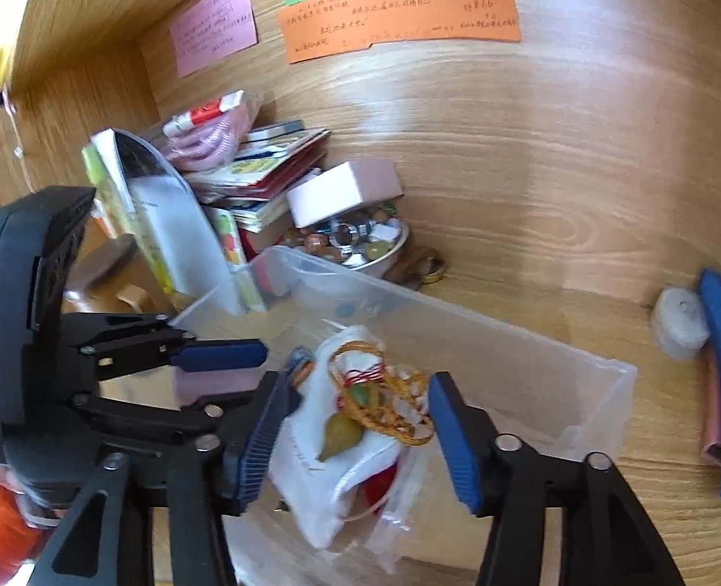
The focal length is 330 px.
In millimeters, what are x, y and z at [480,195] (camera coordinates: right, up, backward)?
(102, 83, -257)

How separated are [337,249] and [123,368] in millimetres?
179

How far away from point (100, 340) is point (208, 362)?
0.067m

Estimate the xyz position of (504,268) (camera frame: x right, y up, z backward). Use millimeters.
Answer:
(135, 23, -285)

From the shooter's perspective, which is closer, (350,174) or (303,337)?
(350,174)

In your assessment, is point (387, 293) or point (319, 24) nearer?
point (387, 293)

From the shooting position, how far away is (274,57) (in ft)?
0.826

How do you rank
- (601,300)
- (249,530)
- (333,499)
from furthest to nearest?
1. (601,300)
2. (249,530)
3. (333,499)

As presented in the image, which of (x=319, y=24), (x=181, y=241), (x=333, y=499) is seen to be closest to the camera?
(x=333, y=499)

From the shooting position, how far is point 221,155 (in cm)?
24.5

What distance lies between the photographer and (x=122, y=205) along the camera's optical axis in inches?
11.25

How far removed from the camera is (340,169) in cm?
23.0

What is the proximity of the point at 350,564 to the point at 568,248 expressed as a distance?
0.934 ft

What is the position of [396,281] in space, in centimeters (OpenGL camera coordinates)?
(3.1, 1.0, -28.1)

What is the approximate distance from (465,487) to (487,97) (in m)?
0.248

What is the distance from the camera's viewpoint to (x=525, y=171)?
224 mm

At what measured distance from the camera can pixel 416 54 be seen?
20.3 centimetres

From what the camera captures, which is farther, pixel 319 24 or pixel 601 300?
pixel 601 300

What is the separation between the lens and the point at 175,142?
0.858 feet

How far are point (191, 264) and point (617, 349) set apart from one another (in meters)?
0.410

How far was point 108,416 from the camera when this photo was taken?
0.300 feet

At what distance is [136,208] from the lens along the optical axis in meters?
0.305

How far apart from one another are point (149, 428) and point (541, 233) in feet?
0.975
